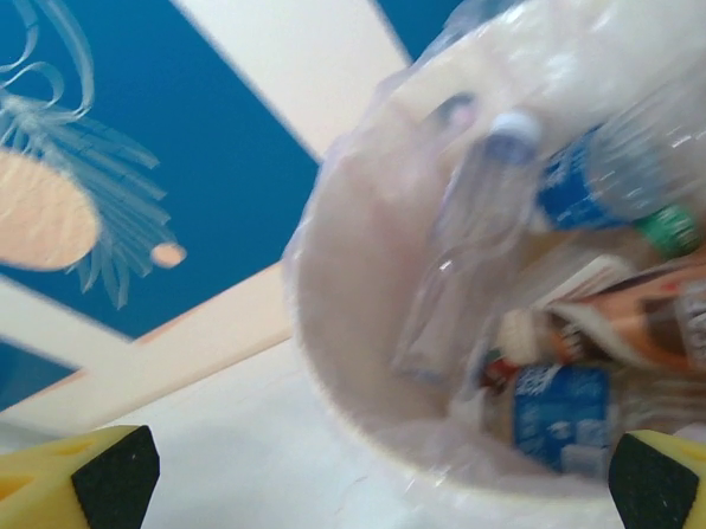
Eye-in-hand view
To bring the fingertips to the bottle at (688, 136), the gripper must move 16.7 cm to the right, 3.1 cm up and 19.4 cm forward.
